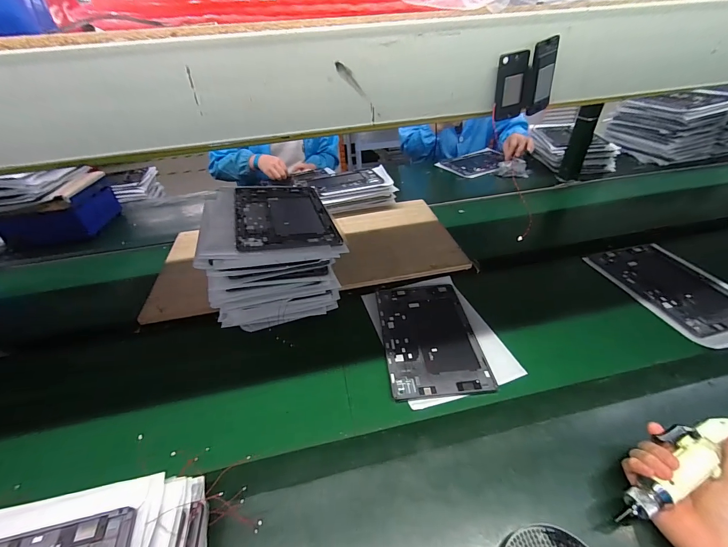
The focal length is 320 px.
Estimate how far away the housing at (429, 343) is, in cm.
59.2
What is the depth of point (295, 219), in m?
0.620
